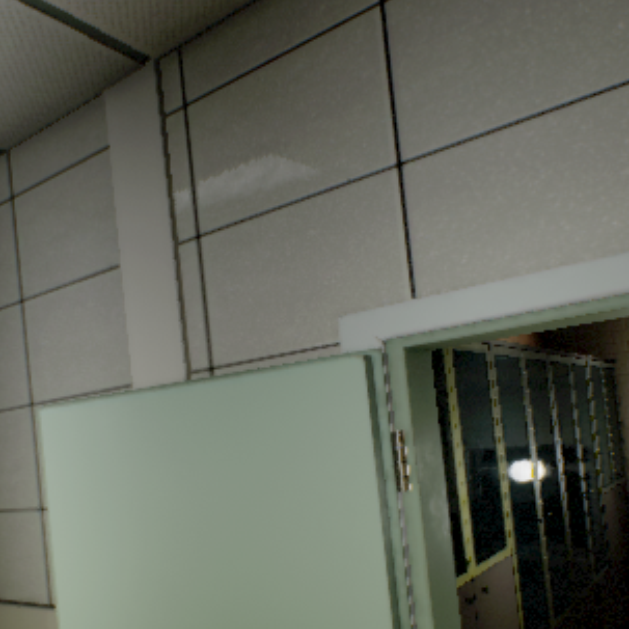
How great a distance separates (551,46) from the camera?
1875 mm

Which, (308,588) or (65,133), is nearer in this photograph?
(308,588)

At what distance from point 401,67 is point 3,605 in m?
2.87

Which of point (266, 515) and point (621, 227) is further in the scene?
point (266, 515)

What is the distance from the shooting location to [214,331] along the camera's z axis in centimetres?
242

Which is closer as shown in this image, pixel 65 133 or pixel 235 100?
pixel 235 100

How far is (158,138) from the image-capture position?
103 inches

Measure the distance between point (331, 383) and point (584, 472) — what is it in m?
3.39

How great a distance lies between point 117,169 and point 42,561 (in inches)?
69.9

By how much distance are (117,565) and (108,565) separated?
4 centimetres

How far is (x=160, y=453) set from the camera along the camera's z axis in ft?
7.47

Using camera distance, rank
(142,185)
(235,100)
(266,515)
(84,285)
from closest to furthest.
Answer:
(266,515), (235,100), (142,185), (84,285)

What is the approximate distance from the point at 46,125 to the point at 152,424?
150cm

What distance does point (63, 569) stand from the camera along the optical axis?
2448 millimetres

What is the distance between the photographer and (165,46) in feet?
8.46

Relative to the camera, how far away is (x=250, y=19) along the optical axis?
2449 millimetres

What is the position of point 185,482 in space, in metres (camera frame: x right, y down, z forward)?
(-0.45, 0.59, 2.21)

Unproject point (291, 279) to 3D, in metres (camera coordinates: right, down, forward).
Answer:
(-0.08, -0.10, 2.25)

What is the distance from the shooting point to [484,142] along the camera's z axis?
1.94 metres

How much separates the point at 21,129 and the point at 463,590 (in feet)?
8.99

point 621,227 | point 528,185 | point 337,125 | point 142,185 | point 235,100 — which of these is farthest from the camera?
point 142,185

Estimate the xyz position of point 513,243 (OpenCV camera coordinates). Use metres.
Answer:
(0.52, -0.17, 1.86)

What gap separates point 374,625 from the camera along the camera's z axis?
1.84 m
